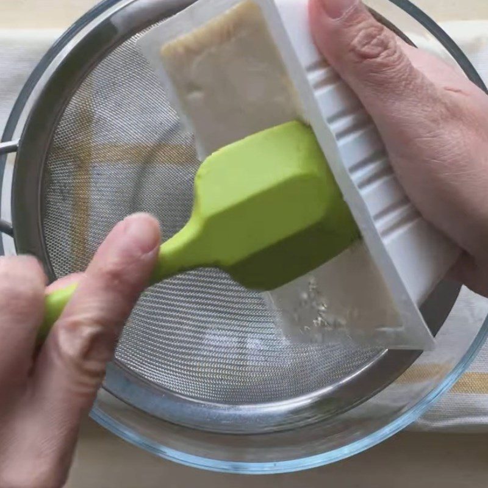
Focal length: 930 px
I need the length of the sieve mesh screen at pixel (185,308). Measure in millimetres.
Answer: 188 millimetres end to end.
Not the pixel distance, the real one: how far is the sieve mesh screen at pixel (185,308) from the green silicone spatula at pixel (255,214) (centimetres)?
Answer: 16 centimetres or so.
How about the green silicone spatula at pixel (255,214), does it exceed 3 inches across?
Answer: No
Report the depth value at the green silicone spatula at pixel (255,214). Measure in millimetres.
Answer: About 345 millimetres from the camera.
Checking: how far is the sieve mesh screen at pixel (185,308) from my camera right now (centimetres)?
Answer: Roughly 49 centimetres from the viewpoint.
